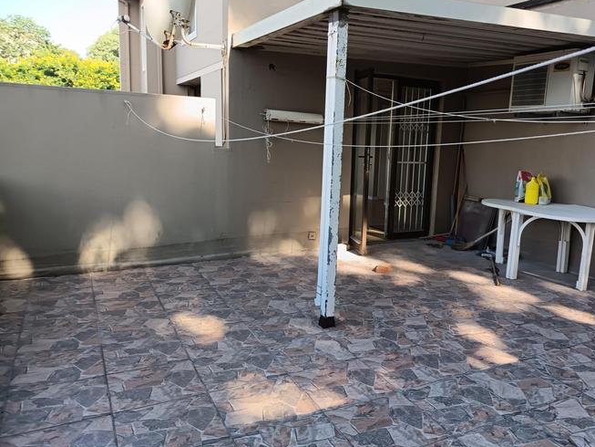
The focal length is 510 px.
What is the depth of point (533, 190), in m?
5.233
